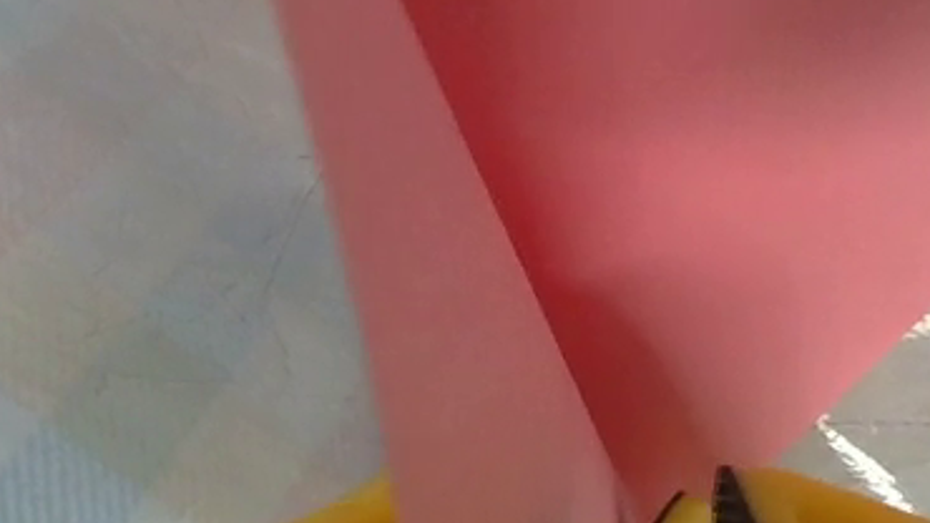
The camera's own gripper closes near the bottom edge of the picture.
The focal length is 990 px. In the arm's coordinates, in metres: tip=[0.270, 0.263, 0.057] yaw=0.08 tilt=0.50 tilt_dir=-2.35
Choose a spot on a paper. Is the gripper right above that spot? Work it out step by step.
Paper: pixel (752, 41)
Going straight down, the gripper lands at: (720, 240)
Offset right in the image ≈ 0.000 m
Offset up in the image ≈ 0.027 m
Image right, in the arm's axes = (cos(yaw), sin(yaw)) = (cos(0.08), sin(0.08)) = (0.997, 0.080)
Image up, in the arm's axes = (-sin(yaw), cos(yaw)) = (-0.080, 0.997)
Move = offset right × image right + offset up × image up = 0.000 × (0.997, 0.080) + 0.027 × (-0.080, 0.997) = (-0.002, 0.027) m
New position = tip + move = (0.270, 0.263) + (-0.002, 0.027) = (0.268, 0.290) m
Distance to move = √((-0.002)² + 0.027²) = 0.027 m
Lined up (within 0.02 m)? 0.027 ≥ 0.02, so no
